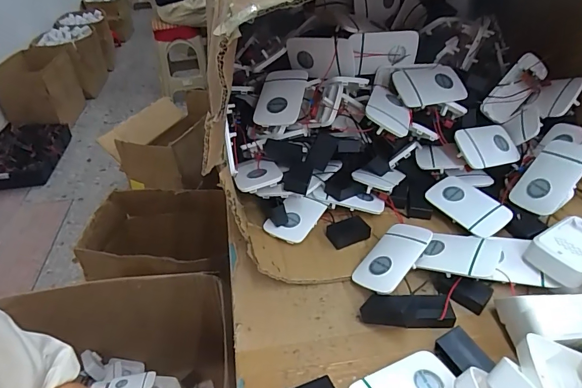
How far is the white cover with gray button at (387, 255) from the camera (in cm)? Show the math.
Endpoints: (417, 226), (367, 289)
True span ≈ 9.0 cm
Apparent span = √((417 - 367)² + (289 - 226)²) = 80 px
Focal length ≈ 390 px
Distance = focal length × true span / apparent span = 390 × 9.0 / 80 = 43.9 cm
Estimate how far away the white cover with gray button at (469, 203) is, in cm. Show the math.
Endpoints: (434, 184), (503, 228)
True span ≈ 10.6 cm
Apparent span = √((503 - 434)² + (228 - 184)²) = 82 px
Distance = focal length × true span / apparent span = 390 × 10.6 / 82 = 50.4 cm
